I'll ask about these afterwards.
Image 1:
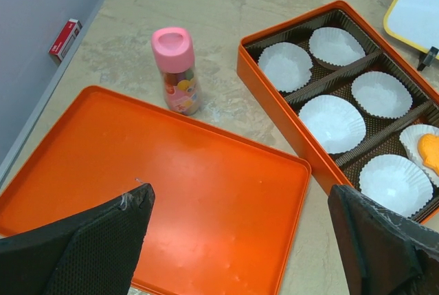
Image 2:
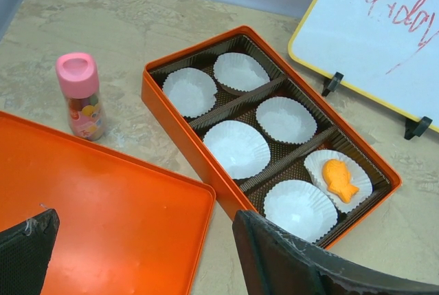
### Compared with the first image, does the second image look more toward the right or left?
right

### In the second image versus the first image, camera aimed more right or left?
right

